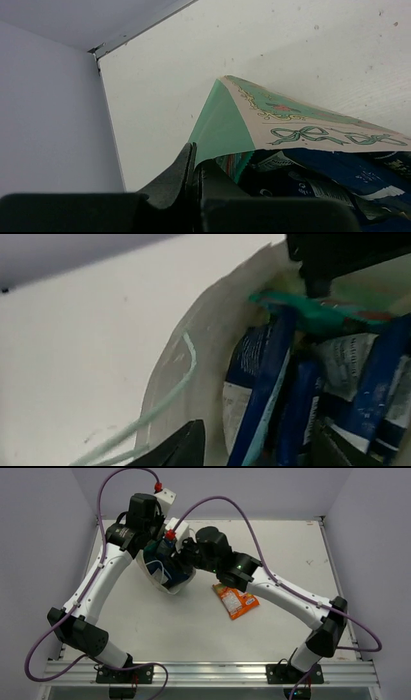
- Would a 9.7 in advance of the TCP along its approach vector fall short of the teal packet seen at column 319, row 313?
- No
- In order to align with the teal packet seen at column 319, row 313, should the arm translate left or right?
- Right
